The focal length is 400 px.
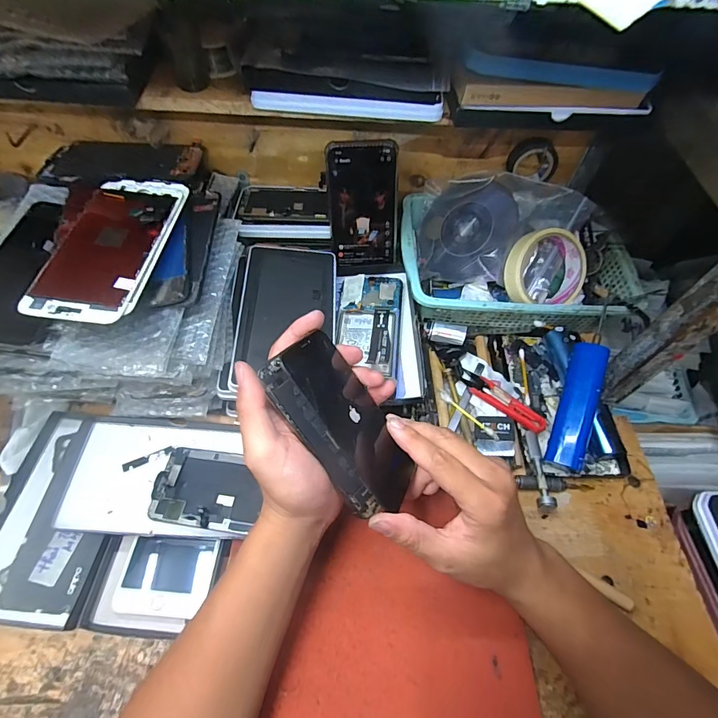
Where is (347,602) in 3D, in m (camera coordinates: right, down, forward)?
(-0.010, 0.209, 0.343)

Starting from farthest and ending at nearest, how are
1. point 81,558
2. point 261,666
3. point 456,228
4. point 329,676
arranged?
point 456,228 > point 81,558 > point 329,676 > point 261,666

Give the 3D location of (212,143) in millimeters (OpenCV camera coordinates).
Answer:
(-174, -255, 475)

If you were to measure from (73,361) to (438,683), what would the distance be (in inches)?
15.16

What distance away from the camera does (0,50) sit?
337mm

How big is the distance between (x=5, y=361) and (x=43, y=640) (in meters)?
0.23

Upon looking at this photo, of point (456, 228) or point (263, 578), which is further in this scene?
point (456, 228)

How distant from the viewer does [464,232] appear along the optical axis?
500mm

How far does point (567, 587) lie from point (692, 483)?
0.35 meters

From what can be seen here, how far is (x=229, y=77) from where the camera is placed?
15.57 inches

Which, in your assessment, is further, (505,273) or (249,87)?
(505,273)

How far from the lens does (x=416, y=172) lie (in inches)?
19.98

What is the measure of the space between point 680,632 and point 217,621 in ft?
1.26

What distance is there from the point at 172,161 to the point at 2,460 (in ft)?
1.14

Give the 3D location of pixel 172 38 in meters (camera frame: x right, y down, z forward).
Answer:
(-0.169, -0.291, 0.363)

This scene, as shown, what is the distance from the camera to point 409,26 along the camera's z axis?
371 millimetres

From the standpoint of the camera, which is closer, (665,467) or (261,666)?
(261,666)

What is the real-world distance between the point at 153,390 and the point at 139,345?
0.09 metres

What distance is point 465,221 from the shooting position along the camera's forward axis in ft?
1.64

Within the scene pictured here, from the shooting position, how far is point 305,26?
1.186 ft

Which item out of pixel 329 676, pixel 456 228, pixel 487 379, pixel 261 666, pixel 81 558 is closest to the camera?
pixel 261 666

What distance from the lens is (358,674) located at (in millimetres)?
315

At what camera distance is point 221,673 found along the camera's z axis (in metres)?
0.26
